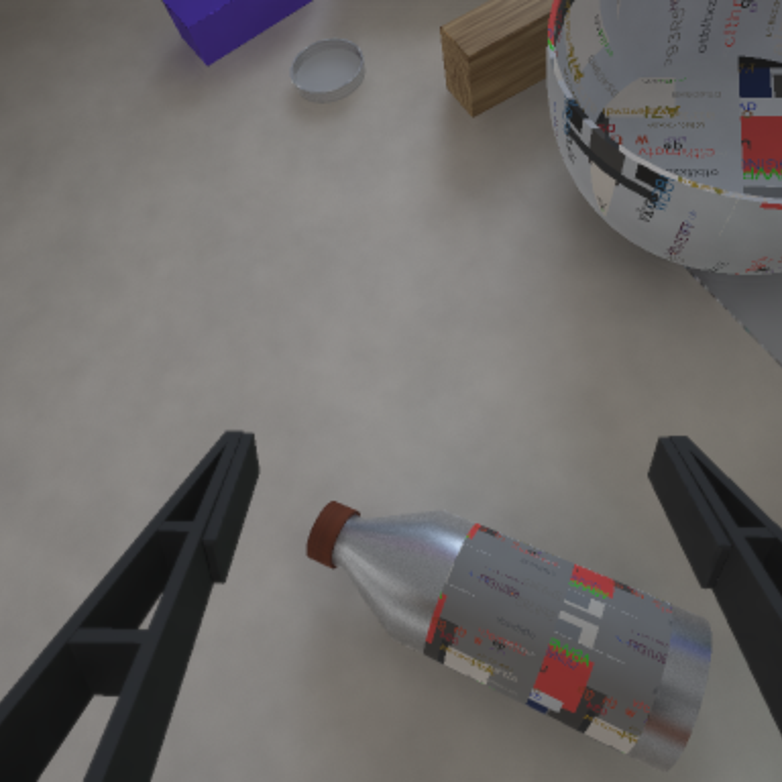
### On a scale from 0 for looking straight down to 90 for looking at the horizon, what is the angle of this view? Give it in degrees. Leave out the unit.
25

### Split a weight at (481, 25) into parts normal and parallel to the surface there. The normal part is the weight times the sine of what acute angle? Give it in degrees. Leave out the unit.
90

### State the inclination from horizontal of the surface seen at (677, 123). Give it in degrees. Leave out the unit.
0

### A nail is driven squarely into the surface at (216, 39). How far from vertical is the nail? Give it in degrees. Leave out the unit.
90

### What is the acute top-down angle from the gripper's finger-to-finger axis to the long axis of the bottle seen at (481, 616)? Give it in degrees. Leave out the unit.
24

